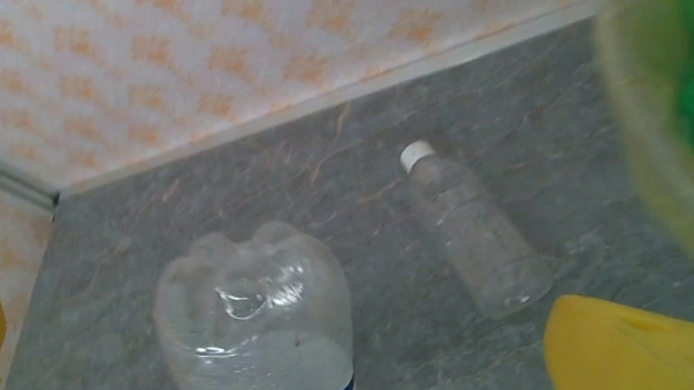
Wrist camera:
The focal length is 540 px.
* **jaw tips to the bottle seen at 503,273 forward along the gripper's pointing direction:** 0.23 m
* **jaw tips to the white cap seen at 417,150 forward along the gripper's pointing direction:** 0.37 m
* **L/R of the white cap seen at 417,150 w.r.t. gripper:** Right
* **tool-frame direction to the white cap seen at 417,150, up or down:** Down
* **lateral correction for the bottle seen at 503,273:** Right
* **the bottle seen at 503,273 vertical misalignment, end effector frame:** 0.20 m down
